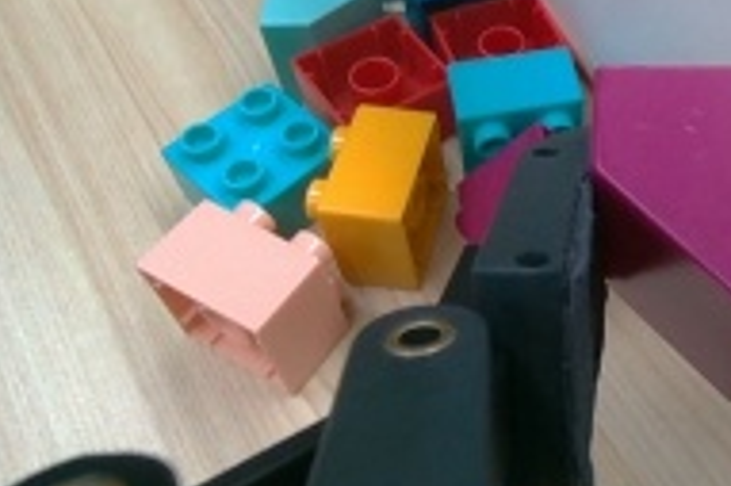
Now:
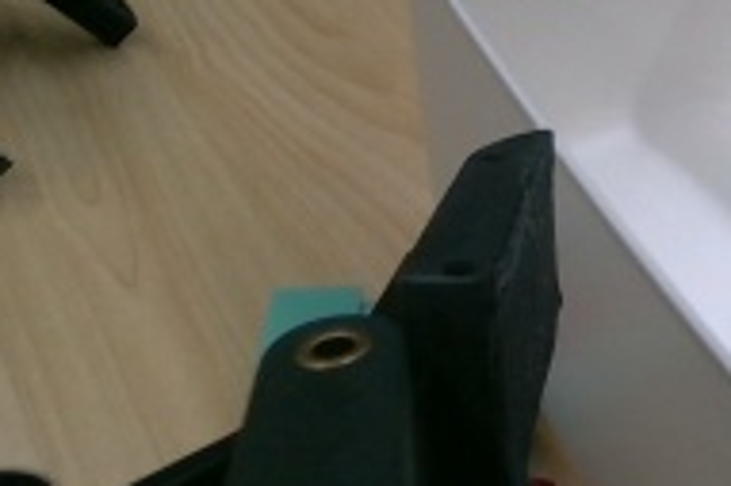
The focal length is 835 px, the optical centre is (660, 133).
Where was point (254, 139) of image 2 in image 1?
out of view
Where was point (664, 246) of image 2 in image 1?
out of view
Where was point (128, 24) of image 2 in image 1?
out of view
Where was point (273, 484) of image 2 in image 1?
on the gripper
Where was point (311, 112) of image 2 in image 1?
out of view
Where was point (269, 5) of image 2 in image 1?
out of view
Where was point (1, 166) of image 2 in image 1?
out of view
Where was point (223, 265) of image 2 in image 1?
out of view
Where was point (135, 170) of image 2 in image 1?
out of view
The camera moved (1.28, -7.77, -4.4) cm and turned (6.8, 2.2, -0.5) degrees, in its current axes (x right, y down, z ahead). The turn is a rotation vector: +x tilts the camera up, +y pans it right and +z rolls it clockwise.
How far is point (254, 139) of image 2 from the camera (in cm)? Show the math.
Match in image 1: out of view, so can't triangulate
Depth ≈ 36.5 cm
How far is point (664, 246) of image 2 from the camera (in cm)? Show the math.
Match in image 1: out of view, so can't triangulate
Depth ≈ 34.7 cm
